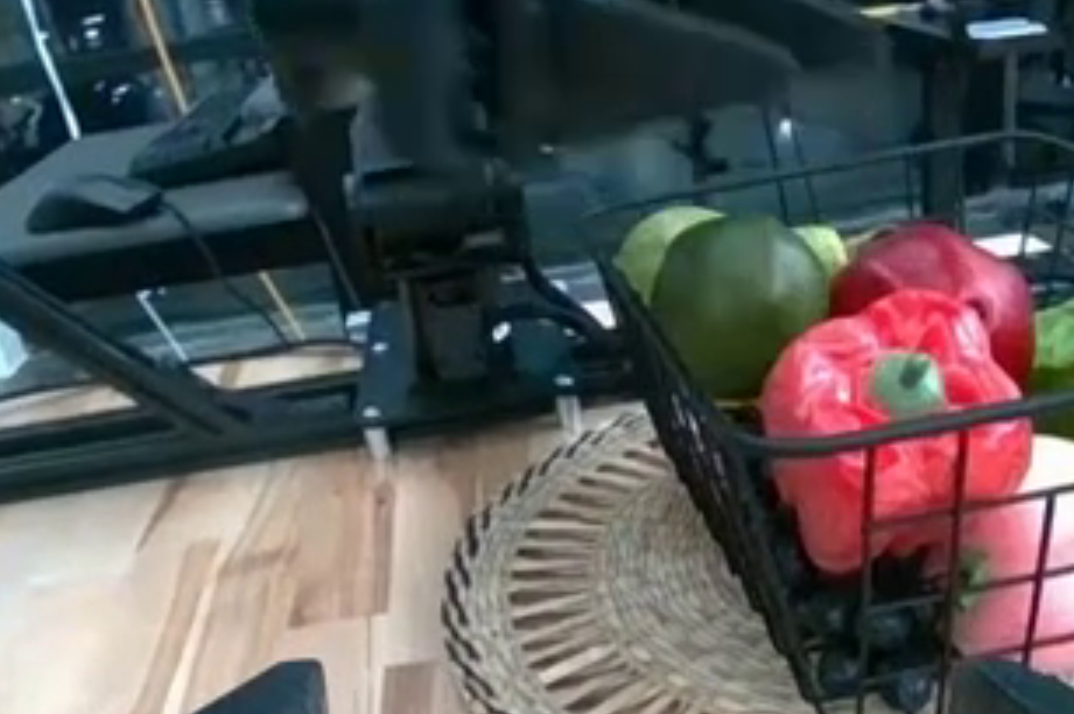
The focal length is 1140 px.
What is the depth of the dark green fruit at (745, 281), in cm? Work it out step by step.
True span ≈ 6.0 cm
Opposite edges: (678, 355), (794, 228)
Span in pixels = √((794 − 678)² + (355 − 228)²) = 172 px
Depth = focal length × true span ÷ span in pixels = 1140 × 6.0 ÷ 172 = 39.8 cm
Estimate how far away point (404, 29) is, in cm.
28.0
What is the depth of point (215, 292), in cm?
94.7
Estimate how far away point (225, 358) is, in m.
0.784
